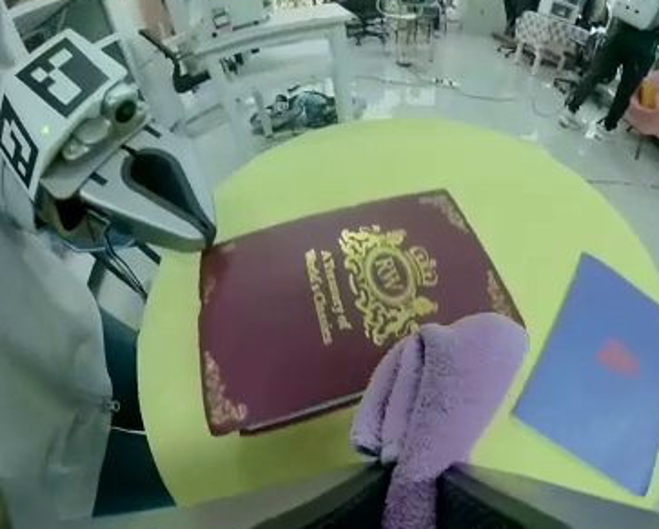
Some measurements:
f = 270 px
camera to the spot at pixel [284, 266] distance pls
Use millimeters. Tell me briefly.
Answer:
The spot at pixel [284, 266] sits 217 mm from the camera.
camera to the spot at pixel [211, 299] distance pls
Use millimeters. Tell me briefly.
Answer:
The spot at pixel [211, 299] sits 213 mm from the camera.
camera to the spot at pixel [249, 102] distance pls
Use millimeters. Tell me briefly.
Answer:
The spot at pixel [249, 102] sits 2398 mm from the camera.
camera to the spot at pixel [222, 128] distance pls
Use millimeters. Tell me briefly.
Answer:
The spot at pixel [222, 128] sits 2309 mm from the camera.
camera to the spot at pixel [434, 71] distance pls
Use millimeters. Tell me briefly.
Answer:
The spot at pixel [434, 71] sits 2683 mm from the camera.
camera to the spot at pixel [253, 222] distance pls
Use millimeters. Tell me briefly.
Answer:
The spot at pixel [253, 222] sits 325 mm from the camera.
